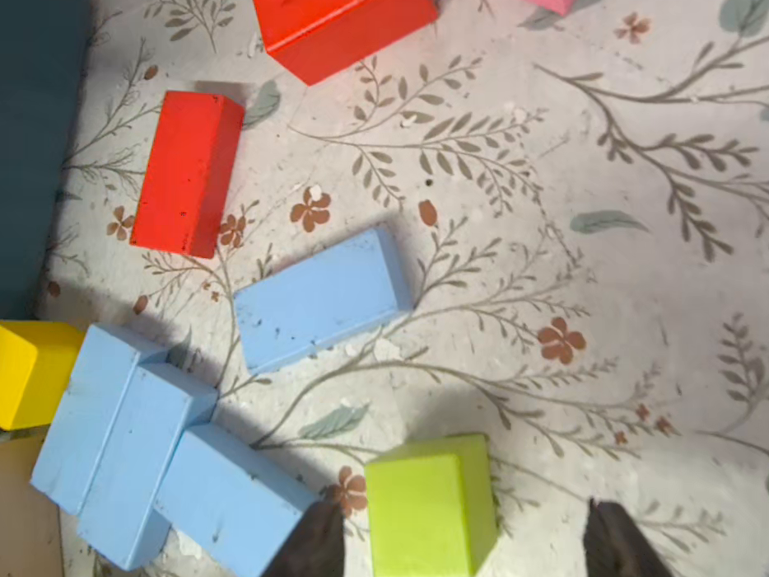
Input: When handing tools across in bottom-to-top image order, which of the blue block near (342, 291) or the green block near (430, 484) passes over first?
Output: the green block
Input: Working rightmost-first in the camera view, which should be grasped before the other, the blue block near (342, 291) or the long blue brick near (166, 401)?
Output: the blue block
